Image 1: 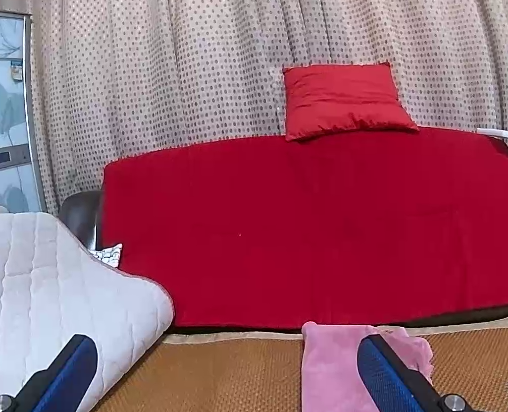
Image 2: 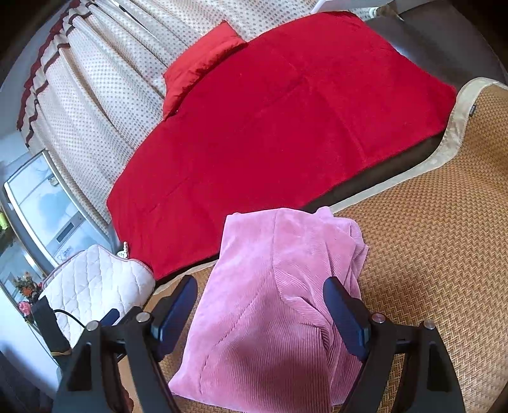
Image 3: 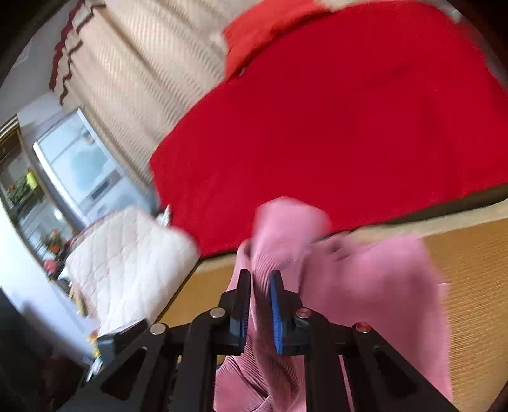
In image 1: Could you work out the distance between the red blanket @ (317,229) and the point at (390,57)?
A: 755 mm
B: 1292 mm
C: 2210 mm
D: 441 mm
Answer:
A: 755 mm
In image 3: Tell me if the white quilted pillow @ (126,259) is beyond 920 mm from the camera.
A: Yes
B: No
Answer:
B: No
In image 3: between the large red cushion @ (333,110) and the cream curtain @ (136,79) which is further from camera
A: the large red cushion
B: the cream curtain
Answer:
B: the cream curtain
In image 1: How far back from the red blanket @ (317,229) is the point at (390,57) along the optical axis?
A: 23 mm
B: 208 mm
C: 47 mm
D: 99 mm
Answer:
B: 208 mm
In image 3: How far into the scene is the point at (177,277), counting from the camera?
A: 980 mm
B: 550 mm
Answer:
B: 550 mm
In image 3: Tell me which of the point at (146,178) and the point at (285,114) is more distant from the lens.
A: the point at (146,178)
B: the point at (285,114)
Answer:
A: the point at (146,178)
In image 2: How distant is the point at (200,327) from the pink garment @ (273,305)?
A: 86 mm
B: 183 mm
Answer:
A: 86 mm
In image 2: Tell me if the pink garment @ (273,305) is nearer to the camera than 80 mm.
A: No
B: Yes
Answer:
A: No
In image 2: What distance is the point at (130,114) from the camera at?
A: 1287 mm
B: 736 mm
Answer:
B: 736 mm
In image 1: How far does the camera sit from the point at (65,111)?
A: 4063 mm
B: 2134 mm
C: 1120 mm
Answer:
C: 1120 mm
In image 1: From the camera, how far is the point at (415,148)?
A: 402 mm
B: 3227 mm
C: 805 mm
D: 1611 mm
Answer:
C: 805 mm
